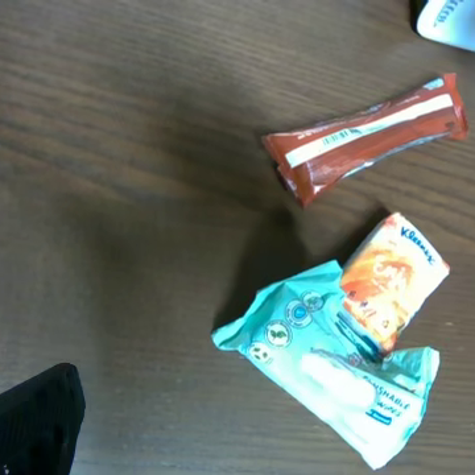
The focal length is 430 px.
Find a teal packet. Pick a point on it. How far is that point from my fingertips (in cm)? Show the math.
Where the fingertips would meet: at (280, 390), depth: about 9.5 cm
Teal packet: at (364, 393), depth: about 21.2 cm
Forward = object depth - fingertip depth = 21.2 - 9.5 = 11.7 cm
Right of the fingertips: about 4.0 cm
Down from the fingertips: about 4.3 cm
Distance = sqrt(forward^2 + right^2 + down^2) = sqrt(11.7^2 + 4.0^2 + 4.3^2) = 13.1 cm
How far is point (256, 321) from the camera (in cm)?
21.7
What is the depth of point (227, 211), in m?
0.26
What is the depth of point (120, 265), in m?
0.23
